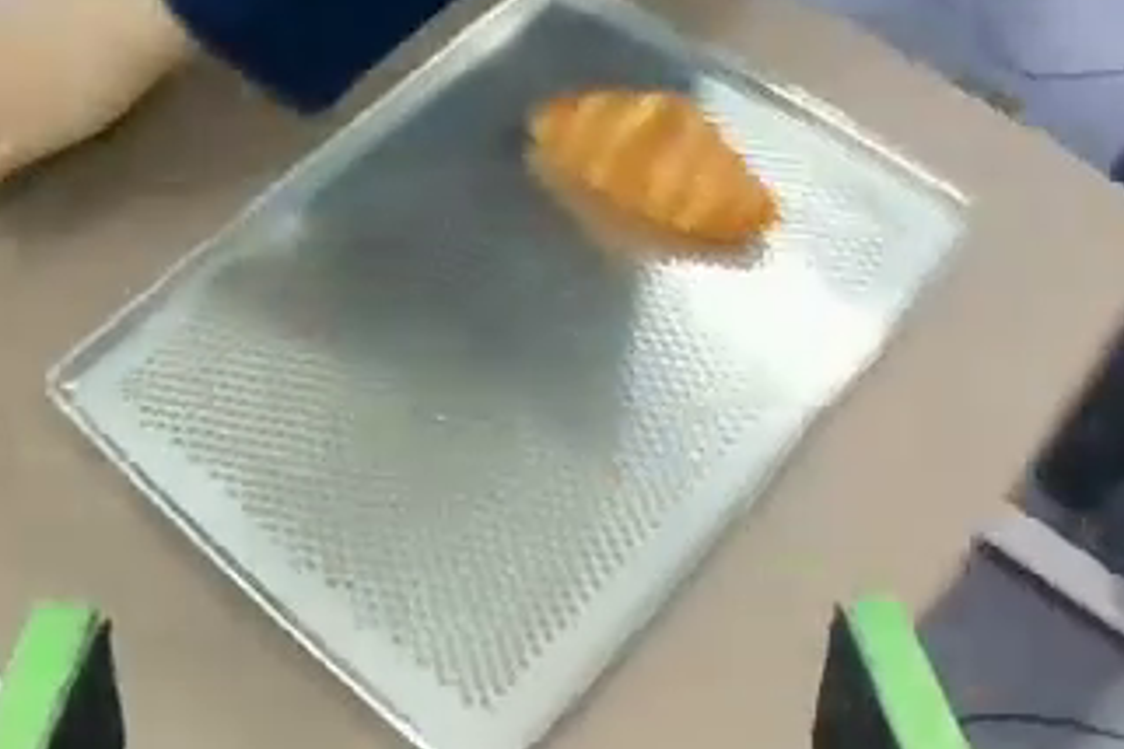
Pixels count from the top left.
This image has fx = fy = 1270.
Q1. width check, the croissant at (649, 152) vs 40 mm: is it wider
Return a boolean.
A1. true

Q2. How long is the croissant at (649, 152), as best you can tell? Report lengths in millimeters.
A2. 136 mm

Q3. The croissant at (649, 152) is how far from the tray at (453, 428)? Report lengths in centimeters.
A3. 17.4 cm

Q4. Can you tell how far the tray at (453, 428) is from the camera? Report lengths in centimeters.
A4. 61.2 cm

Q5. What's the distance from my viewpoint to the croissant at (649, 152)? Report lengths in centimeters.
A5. 64.8 cm

